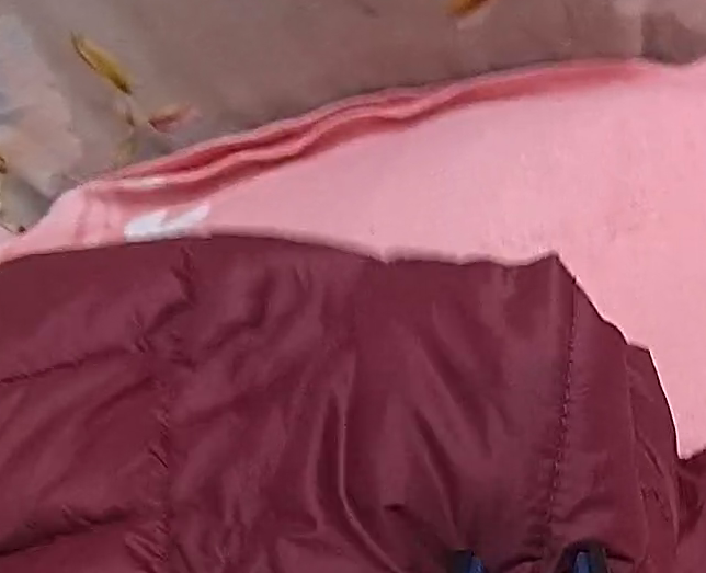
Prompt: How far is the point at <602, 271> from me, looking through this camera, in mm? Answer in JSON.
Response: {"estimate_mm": 273}

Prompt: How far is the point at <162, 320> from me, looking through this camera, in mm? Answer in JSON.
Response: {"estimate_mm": 174}

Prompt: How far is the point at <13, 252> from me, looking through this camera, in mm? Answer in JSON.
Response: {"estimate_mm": 570}

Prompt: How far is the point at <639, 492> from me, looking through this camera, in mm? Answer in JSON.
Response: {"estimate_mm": 105}

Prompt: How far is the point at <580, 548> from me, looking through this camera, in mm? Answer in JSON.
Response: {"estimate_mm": 97}

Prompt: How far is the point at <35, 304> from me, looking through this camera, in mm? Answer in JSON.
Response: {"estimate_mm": 196}

